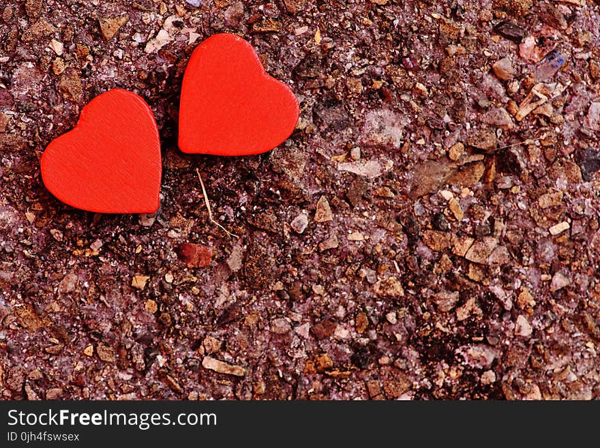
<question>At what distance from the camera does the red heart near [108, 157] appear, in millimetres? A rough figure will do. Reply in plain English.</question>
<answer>About 137 millimeters.</answer>
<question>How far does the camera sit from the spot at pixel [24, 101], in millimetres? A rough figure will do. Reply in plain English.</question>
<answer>The camera is 140 millimeters from the spot at pixel [24, 101].</answer>
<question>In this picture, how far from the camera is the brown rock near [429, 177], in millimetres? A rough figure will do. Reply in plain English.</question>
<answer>Estimated at 146 millimeters.</answer>
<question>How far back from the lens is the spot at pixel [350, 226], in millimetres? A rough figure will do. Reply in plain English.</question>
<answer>Maybe 145 millimeters.</answer>
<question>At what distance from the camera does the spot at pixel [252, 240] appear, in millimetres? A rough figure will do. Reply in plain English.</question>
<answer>That's 143 millimeters.</answer>
